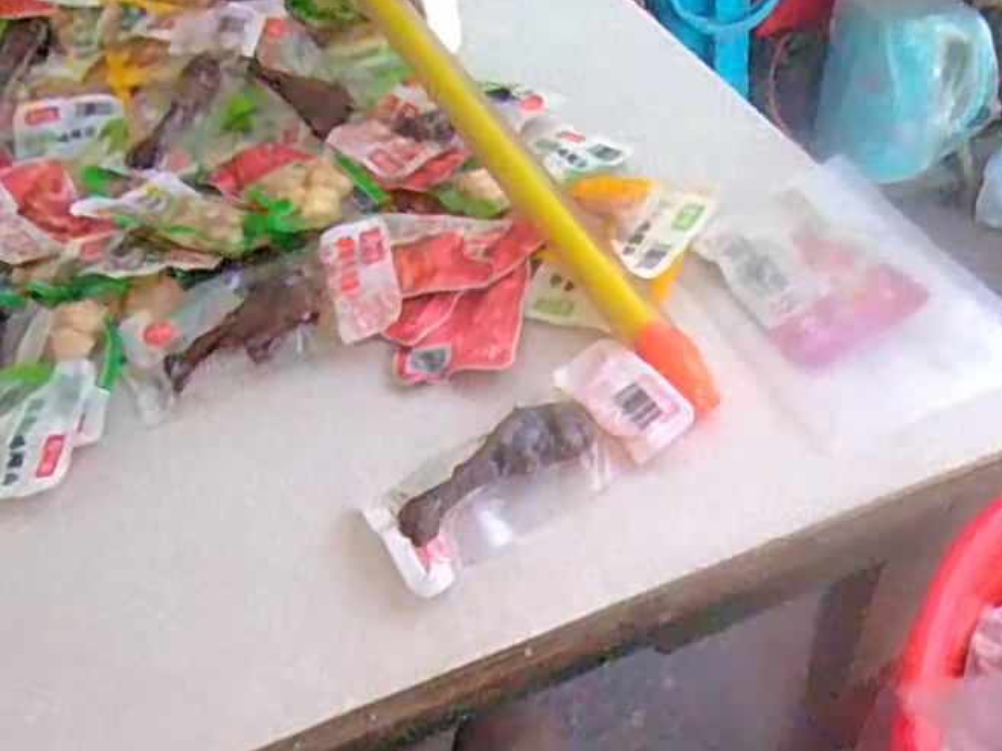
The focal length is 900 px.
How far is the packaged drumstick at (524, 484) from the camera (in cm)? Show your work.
Opposite edges: (394, 568), (664, 377)
Actual size ≈ 16.6 cm
Apparent size = √((664 - 394)² + (568 - 377)²) = 331 px
Depth = focal length · actual size / apparent size = 900 · 16.6 / 331 = 45.1 cm
